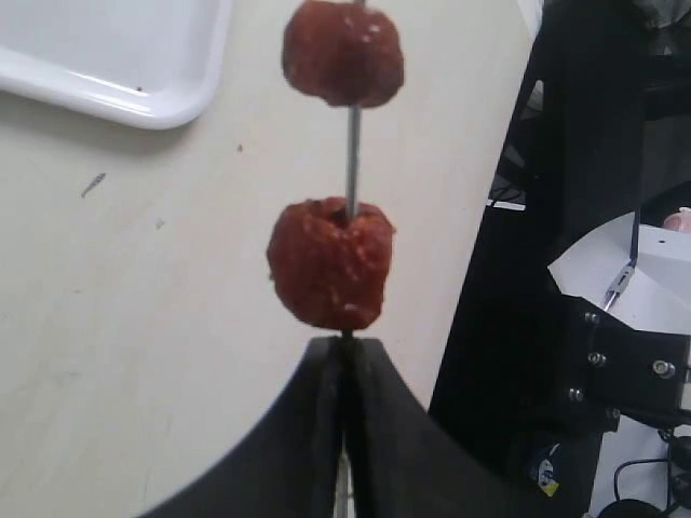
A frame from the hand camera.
1. checking depth order, the surface at (278, 107) or the surface at (310, 280) nearer the camera?
A. the surface at (278, 107) B. the surface at (310, 280)
B
2. I need to know which of the surface at (136, 370) and the surface at (377, 173) is farther from the camera.
A. the surface at (377, 173) B. the surface at (136, 370)
A
3. Compute the depth of the surface at (107, 139) in camera coordinates.
A. 50.0 cm B. 23.4 cm C. 34.2 cm D. 16.0 cm
B
4. Nearer to camera: the surface at (421, 214), or the surface at (613, 198)?
A. the surface at (613, 198) B. the surface at (421, 214)
B
5. What's the 3D distance the surface at (278, 107) to the surface at (377, 173)?
A. 3.8 cm B. 2.1 cm C. 6.9 cm
C
